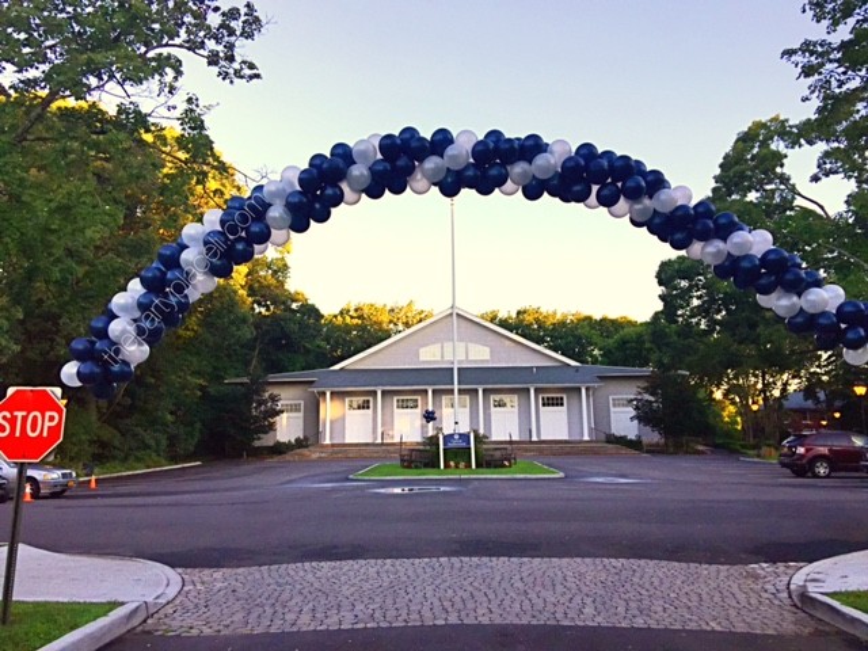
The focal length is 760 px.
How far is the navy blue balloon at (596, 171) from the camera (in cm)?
817.2
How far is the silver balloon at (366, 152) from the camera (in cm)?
825.8
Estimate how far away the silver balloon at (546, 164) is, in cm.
815.2
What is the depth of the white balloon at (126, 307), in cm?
819.5
